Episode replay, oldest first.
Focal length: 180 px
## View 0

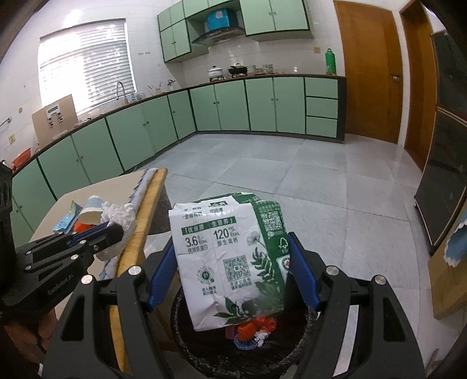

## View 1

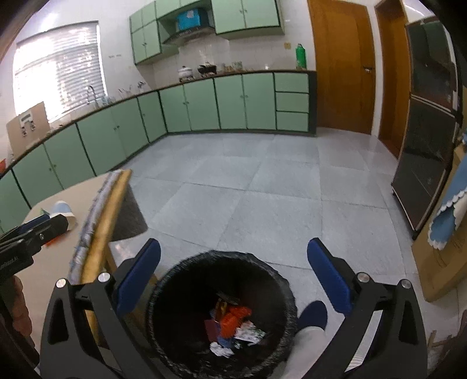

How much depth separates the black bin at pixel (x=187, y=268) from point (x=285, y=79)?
approx. 1135 mm
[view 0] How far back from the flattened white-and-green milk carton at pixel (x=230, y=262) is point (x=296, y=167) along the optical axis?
approx. 1302 mm
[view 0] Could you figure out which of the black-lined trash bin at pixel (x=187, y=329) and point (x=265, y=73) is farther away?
point (x=265, y=73)
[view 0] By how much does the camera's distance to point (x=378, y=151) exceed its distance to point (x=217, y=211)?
approx. 1381 mm
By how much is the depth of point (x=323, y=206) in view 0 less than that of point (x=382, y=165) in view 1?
246 mm
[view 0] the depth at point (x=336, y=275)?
approx. 67 mm
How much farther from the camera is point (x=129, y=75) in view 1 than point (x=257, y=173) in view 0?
613 mm
